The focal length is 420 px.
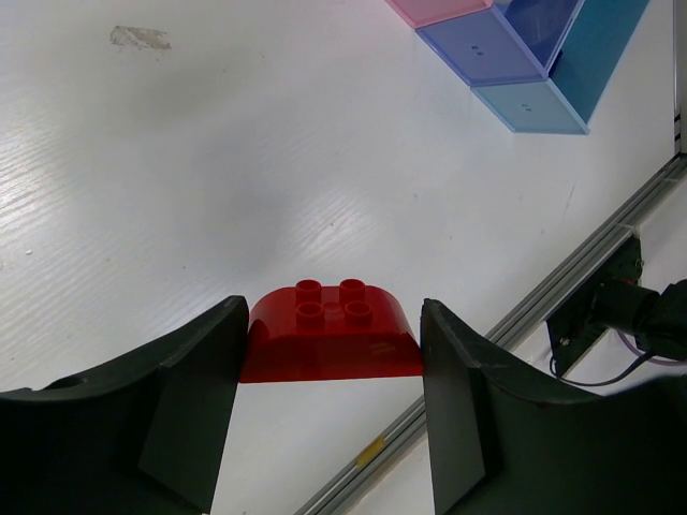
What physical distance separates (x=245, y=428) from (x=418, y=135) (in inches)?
10.89

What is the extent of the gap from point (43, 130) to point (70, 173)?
24 mm

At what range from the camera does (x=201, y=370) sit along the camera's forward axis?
0.106 meters

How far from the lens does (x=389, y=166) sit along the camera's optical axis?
1.117ft

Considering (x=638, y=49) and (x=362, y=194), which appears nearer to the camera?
(x=362, y=194)

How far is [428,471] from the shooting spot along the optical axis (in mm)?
472

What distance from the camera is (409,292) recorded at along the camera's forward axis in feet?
1.280

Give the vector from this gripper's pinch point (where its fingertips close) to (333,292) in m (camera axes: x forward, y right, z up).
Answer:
(0.010, 0.002, 0.005)

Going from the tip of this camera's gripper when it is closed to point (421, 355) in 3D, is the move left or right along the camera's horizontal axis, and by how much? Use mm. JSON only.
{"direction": "right", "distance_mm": 31}

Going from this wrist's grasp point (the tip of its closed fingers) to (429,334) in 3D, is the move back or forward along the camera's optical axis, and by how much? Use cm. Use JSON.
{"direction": "back", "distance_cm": 2.7}

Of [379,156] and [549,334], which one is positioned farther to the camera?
[549,334]

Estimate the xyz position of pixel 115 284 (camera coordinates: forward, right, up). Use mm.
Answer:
(260, -142, -15)

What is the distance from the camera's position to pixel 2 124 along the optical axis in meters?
0.213

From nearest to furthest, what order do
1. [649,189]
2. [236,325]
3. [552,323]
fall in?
[236,325], [552,323], [649,189]

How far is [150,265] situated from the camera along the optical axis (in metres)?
0.267

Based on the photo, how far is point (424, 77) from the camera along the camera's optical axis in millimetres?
335

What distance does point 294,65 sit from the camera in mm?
280

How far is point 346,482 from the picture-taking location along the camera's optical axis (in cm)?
41.6

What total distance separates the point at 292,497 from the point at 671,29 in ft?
2.178

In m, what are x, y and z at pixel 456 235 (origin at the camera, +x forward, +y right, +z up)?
(0.402, 0.108, 0.025)

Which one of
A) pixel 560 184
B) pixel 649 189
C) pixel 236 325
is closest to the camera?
pixel 236 325

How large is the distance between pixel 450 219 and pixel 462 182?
0.114ft

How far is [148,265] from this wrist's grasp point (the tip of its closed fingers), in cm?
16.7

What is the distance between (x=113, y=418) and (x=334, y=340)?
0.239ft

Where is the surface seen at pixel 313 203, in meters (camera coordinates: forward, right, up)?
(0.315, -0.022, 0.043)

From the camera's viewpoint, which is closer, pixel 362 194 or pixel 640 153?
pixel 362 194

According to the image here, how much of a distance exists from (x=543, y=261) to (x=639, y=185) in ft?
0.658
